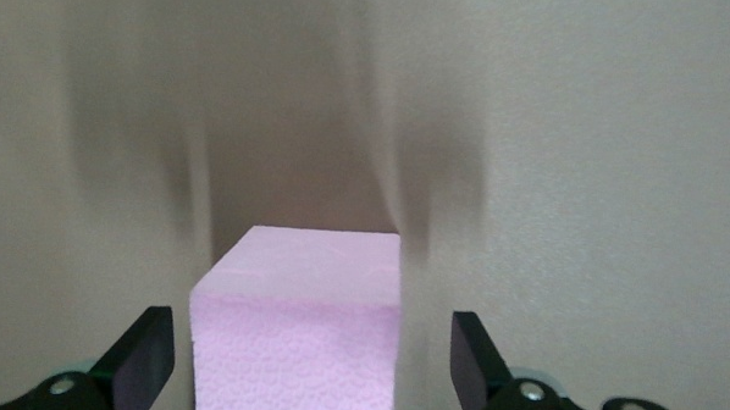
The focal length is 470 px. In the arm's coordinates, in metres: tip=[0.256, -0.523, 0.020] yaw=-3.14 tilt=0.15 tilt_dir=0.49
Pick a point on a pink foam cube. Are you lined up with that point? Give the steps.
Pink foam cube: pixel (296, 334)
Spot straight below the gripper: (313, 335)
Offset right in the image ≈ 0.003 m
Offset up in the image ≈ 0.021 m
Image right, in the arm's axes = (cos(yaw), sin(yaw)) = (cos(-3.14), sin(-3.14)) = (-1.000, -0.002)
Image up, in the arm's axes = (-sin(yaw), cos(yaw)) = (0.002, -1.000)
Move = offset right × image right + offset up × image up = 0.003 × (-1.000, -0.002) + 0.021 × (0.002, -1.000) = (-0.003, -0.021) m
Target = tip + move = (0.256, -0.523) + (-0.003, -0.021) = (0.253, -0.544) m
Distance to move = √((-0.003)² + (-0.021)²) = 0.021 m
Lined up (within 0.02 m)? 0.021 ≥ 0.02, so no
